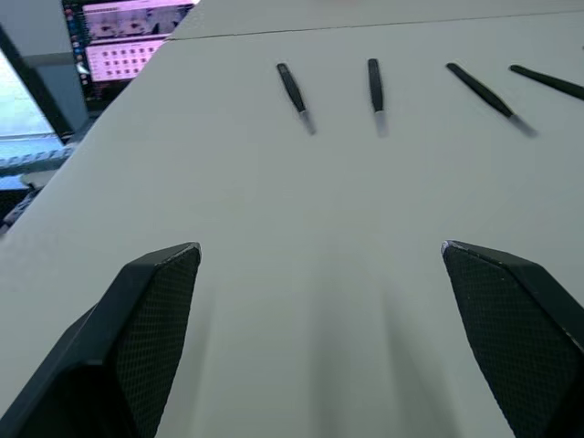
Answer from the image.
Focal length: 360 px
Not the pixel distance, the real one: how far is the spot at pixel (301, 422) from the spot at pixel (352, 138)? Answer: Approx. 16.2 cm
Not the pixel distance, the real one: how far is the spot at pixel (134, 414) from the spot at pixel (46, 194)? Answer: Approx. 20.9 cm
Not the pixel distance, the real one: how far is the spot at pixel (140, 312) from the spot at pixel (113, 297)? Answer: Approx. 0.6 cm
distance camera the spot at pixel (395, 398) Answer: Approx. 11.8 cm
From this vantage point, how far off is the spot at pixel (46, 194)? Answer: Approx. 22.1 cm
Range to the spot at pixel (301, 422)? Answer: Approx. 11.5 cm
